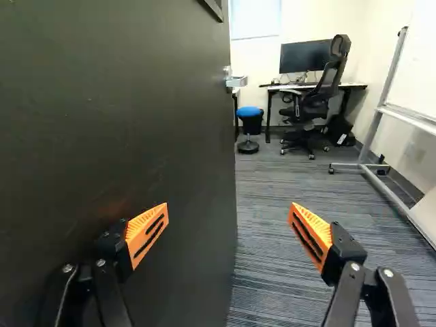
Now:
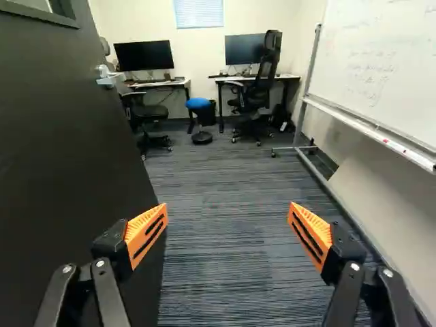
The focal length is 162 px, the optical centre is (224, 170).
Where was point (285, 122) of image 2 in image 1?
[344, 135]
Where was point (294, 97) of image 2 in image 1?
[356, 107]
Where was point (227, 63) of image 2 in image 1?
[280, 72]
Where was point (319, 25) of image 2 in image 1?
[405, 27]
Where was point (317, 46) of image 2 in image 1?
[401, 50]
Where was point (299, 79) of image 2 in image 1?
[365, 87]
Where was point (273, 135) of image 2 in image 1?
[329, 149]
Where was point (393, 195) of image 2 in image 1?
out of view
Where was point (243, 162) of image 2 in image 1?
[295, 176]
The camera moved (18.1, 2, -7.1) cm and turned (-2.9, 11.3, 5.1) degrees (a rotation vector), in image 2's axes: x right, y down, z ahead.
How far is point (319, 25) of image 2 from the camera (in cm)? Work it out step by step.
In image 1: (405, 27)
Lens distortion: too large to triangulate
Estimated depth ≈ 134.9 cm
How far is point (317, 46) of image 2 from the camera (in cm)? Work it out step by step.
In image 1: (401, 50)
Lens distortion: too large to triangulate
Estimated depth ≈ 140.0 cm
